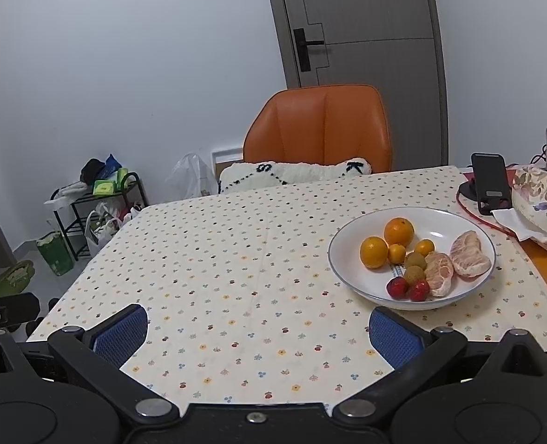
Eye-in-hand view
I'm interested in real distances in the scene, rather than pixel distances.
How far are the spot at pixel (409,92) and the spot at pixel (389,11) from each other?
0.45 meters.
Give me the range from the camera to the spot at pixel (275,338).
0.35 meters.
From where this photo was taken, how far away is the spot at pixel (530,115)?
0.91 meters.
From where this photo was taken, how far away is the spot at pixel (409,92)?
1.69 meters.
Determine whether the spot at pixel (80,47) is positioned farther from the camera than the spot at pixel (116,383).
Yes.
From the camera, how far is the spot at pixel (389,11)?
1.50 meters.
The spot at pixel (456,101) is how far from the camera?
1.55 meters.
